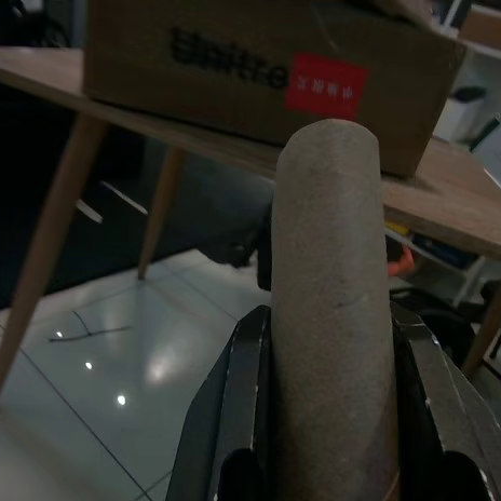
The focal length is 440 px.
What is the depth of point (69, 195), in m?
0.725
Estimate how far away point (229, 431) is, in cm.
6.3
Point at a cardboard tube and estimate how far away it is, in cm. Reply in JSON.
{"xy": [335, 459], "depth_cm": 6.9}
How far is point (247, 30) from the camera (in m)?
0.528
